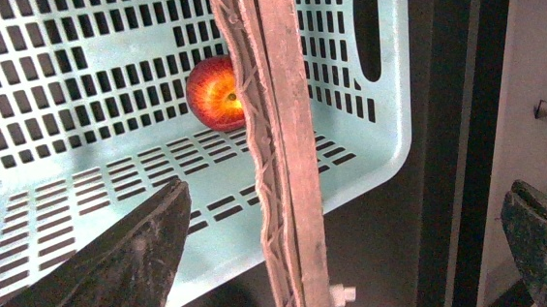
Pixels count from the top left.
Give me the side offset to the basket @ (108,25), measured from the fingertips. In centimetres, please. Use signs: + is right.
-20.1

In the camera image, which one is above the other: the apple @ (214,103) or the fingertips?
the apple @ (214,103)

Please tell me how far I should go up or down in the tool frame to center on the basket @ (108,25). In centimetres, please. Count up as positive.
-4.7

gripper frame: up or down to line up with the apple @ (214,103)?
down

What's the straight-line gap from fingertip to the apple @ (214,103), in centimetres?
31.4

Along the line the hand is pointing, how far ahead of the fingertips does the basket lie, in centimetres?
27.7

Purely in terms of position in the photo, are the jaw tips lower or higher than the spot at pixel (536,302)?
higher

